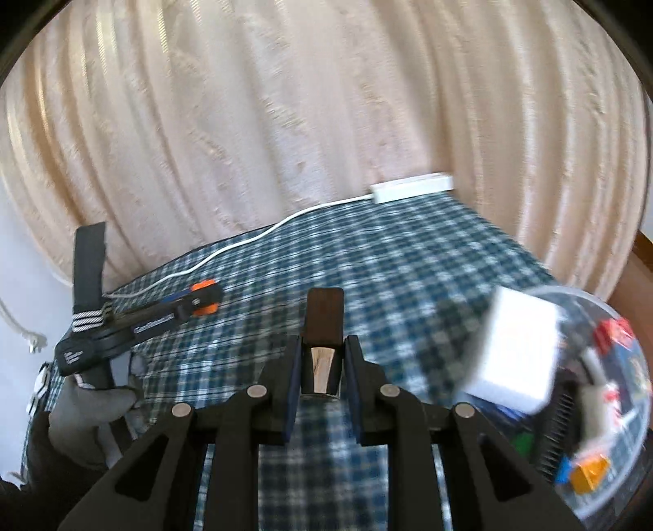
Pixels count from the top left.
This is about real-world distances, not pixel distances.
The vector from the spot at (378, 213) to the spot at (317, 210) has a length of 141 millimeters.
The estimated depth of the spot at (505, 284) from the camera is 238 millimeters.
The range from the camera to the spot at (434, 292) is 266 millimeters.
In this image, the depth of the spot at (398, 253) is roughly 345 millimeters.
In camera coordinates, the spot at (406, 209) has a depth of 433 millimeters.
